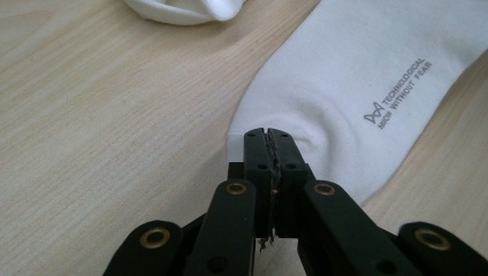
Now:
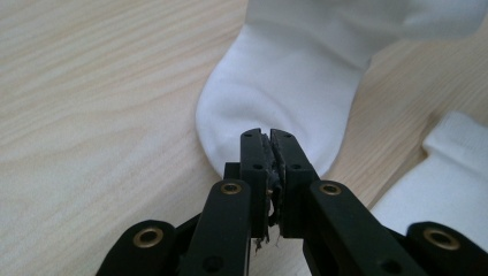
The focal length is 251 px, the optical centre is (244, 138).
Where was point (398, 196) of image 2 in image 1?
[301, 49]
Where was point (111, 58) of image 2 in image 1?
out of view
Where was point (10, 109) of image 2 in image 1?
out of view
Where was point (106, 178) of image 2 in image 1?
[12, 53]
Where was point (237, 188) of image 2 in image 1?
on the gripper
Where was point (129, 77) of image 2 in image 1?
out of view
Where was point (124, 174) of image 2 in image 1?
[32, 49]
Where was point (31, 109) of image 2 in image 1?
out of view
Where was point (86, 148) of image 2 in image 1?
out of view
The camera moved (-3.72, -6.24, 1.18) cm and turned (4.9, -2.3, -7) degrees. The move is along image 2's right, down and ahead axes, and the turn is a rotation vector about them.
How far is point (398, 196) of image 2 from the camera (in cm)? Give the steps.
Same point in image 1: (301, 49)
Lens distortion: small
Without the rotation = (301, 49) rotated by (-4.9, 2.3, 7) degrees = (319, 80)
Parallax in y = 80 − 196 = -116 px
Pixels from centre = 80 − 138 = -58 px
Depth = (focal length × move down − pixels from centre × move ahead) / parallax = (251 × (-6.24) − (-58) × 1.18) / (-116) = (-1566.24 − (-68.44)) / (-116) = -1497.8 / (-116) = 12.9 cm
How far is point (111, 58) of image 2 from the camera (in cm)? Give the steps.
Same point in image 1: out of view, so can't triangulate
Estimated depth ≈ 14.5 cm
